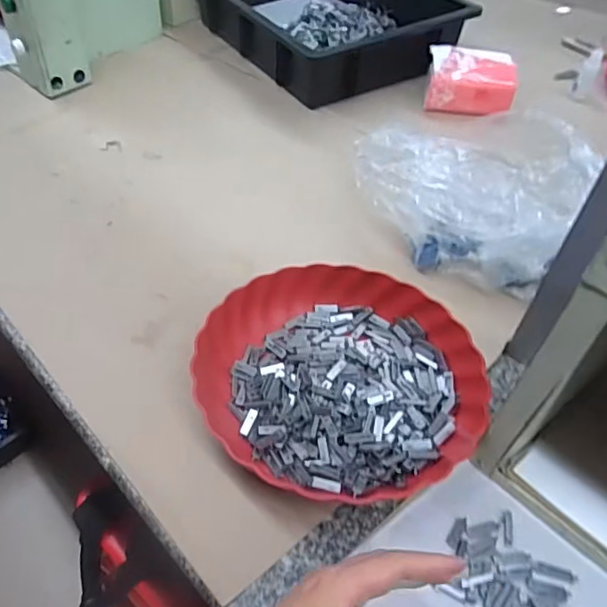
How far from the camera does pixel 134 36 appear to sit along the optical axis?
1017mm

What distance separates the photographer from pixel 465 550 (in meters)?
0.43

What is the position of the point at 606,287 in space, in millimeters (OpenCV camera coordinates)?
(156, -7, 317)

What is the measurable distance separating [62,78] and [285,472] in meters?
0.76

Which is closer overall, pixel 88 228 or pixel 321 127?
pixel 88 228

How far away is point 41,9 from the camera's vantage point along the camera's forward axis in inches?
30.78

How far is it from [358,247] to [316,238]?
0.05m

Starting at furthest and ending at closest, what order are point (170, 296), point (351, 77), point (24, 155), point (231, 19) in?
point (231, 19) > point (351, 77) > point (24, 155) > point (170, 296)

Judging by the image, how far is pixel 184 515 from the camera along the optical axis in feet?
1.42

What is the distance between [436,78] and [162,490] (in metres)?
0.70

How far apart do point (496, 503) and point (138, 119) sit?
2.360 ft

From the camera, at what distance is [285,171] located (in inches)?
29.45

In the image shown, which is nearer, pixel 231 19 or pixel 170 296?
pixel 170 296

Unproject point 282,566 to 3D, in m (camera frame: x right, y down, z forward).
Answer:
(-0.018, 0.199, 0.402)

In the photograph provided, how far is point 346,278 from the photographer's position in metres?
0.57

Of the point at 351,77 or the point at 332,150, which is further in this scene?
the point at 351,77

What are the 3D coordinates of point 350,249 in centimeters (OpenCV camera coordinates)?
(4.9, -6.1, 64.8)

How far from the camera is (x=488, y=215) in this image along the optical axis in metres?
0.61

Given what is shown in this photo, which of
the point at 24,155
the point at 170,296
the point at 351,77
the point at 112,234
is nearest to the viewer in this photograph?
the point at 170,296

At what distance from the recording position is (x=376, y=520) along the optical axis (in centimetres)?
43.7

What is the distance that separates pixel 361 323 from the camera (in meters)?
0.56

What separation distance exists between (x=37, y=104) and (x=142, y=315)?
53.4cm

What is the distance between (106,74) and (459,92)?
1.900 ft
